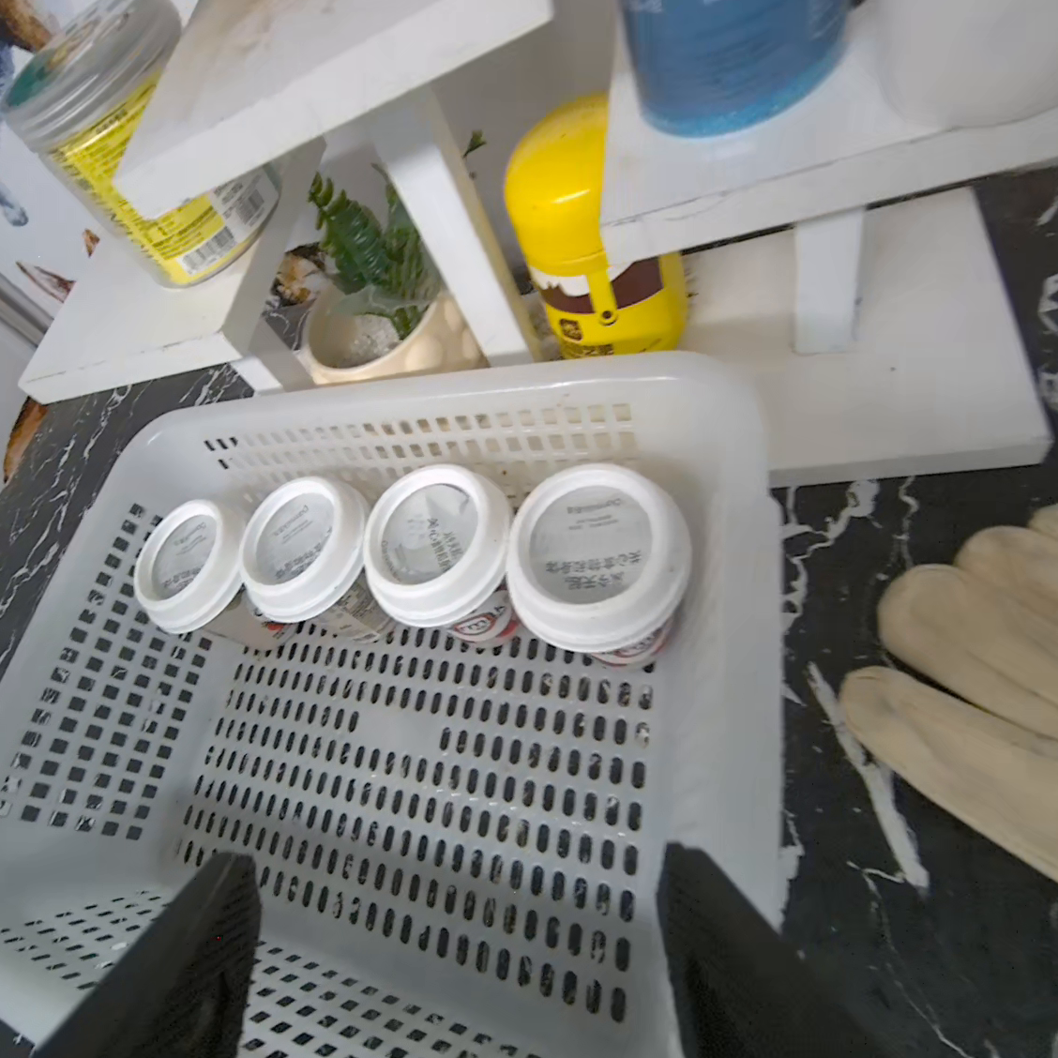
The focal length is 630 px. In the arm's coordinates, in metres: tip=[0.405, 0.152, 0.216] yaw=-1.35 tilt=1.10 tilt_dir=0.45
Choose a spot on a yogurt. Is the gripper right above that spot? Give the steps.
Yogurt: pixel (439, 524)
Spot straight below the gripper: (666, 939)
Error right in the image ≈ -0.063 m
Error up in the image ≈ 0.146 m
Image right, in the arm's axes = (cos(yaw), sin(yaw)) = (cos(-1.35), sin(-1.35)) = (0.219, -0.976)
Image up, in the arm's axes = (-sin(yaw), cos(yaw)) = (0.976, 0.219)
Move = error right · image right + error up · image up = -0.063 · (0.219, -0.976) + 0.146 · (0.976, 0.219) = (0.129, 0.093) m
New position = tip + move = (0.405, 0.152) + (0.129, 0.093) = (0.534, 0.245) m
Distance to move = √(0.129² + 0.093²) = 0.159 m
Lined up (within 0.02 m)? 0.159 ≥ 0.02, so no
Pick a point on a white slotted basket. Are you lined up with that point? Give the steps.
White slotted basket: pixel (451, 793)
Spot straight below the gripper: (666, 939)
Error right in the image ≈ -0.091 m
Error up in the image ≈ 0.055 m
Image right, in the arm's axes = (cos(yaw), sin(yaw)) = (cos(-1.35), sin(-1.35)) = (0.219, -0.976)
Image up, in the arm's axes = (-sin(yaw), cos(yaw)) = (0.976, 0.219)
Move = error right · image right + error up · image up = -0.091 · (0.219, -0.976) + 0.055 · (0.976, 0.219) = (0.034, 0.101) m
New position = tip + move = (0.405, 0.152) + (0.034, 0.101) = (0.439, 0.253) m
Distance to move = √(0.034² + 0.101²) = 0.107 m
Lined up (within 0.02 m)? 0.107 ≥ 0.02, so no
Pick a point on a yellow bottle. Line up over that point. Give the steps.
Yellow bottle: pixel (613, 306)
Spot straight below the gripper: (666, 939)
Error right in the image ≈ 0.027 m (measured parallel to the ground, though from here the point appears left of the landing spot)
Error up in the image ≈ 0.245 m
Image right, in the arm's axes = (cos(yaw), sin(yaw)) = (cos(-1.35), sin(-1.35)) = (0.219, -0.976)
Image up, in the arm's axes = (-sin(yaw), cos(yaw)) = (0.976, 0.219)
Move = error right · image right + error up · image up = 0.027 · (0.219, -0.976) + 0.245 · (0.976, 0.219) = (0.245, 0.027) m
New position = tip + move = (0.405, 0.152) + (0.245, 0.027) = (0.650, 0.179) m
Distance to move = √(0.245² + 0.027²) = 0.246 m
Lined up to begin with (within 0.02 m)? 0.246 ≥ 0.02, so no
